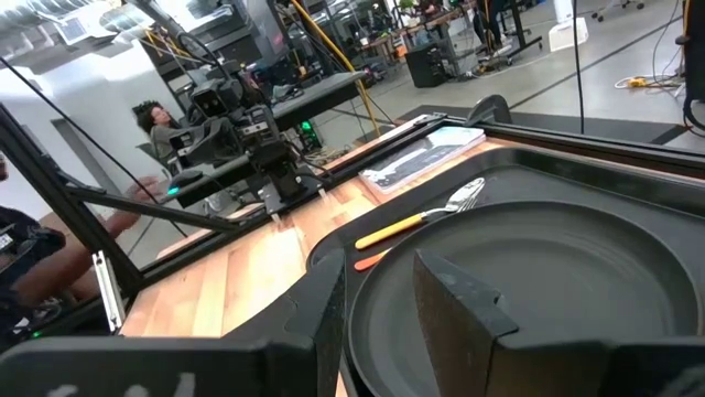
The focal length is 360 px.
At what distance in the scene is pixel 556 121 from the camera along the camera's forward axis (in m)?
2.548

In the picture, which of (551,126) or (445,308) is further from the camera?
(551,126)

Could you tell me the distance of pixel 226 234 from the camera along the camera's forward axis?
29.32 inches

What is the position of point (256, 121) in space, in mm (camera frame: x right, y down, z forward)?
(-141, -120, 537)

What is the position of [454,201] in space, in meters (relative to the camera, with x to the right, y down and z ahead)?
(0.145, -0.001, 0.496)

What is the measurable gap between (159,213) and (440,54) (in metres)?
4.829

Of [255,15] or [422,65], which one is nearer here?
[255,15]

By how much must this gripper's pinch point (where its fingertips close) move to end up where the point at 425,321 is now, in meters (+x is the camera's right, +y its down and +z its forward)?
(0.010, 0.013, -0.014)

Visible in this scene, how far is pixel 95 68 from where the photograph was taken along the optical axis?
14.765 ft

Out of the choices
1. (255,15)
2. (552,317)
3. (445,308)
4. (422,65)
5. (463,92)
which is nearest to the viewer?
(445,308)

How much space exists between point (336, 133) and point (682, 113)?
321.2 cm

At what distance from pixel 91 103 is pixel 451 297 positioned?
569.0 cm

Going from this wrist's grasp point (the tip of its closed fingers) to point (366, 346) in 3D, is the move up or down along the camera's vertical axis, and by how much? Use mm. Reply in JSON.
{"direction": "down", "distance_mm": 119}

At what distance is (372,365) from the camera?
32.1cm

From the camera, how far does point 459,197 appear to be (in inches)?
19.59

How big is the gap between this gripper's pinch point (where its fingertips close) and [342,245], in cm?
42.0

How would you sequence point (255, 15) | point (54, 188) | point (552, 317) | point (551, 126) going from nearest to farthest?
point (552, 317)
point (54, 188)
point (255, 15)
point (551, 126)

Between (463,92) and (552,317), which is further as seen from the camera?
(463,92)

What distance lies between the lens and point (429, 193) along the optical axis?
0.549 metres

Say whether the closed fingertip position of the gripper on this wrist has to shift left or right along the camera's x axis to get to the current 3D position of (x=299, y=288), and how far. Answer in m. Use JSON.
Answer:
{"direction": "left", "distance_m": 0.021}

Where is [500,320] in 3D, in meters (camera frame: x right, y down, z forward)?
(0.027, 0.021, 0.064)

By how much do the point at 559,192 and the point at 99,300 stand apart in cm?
83.5

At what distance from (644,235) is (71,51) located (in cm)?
572.9

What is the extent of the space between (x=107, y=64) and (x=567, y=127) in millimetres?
5219

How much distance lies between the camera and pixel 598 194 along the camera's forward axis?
1.279 ft

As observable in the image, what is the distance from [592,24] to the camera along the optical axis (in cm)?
441.0

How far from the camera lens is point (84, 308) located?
28.16 inches
